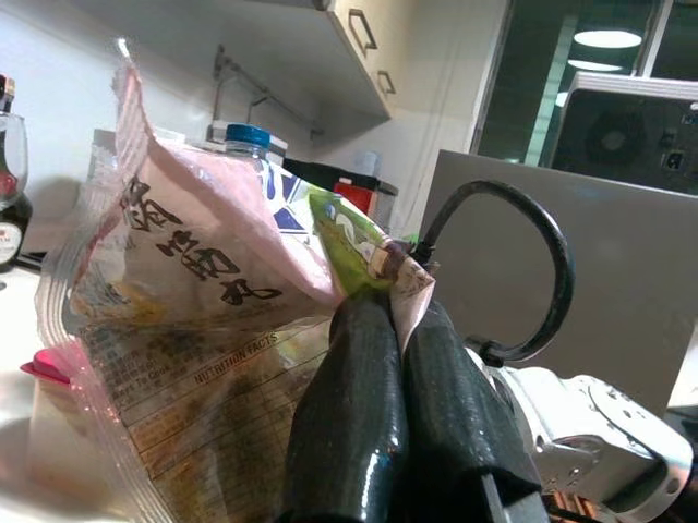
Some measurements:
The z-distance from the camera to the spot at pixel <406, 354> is 7 cm.
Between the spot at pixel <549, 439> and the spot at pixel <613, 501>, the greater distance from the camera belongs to the spot at pixel <613, 501>.
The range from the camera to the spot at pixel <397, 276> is 8 cm.
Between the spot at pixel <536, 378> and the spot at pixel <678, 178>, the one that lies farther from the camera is the spot at pixel <678, 178>.
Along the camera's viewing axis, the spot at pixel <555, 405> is 22 cm out.
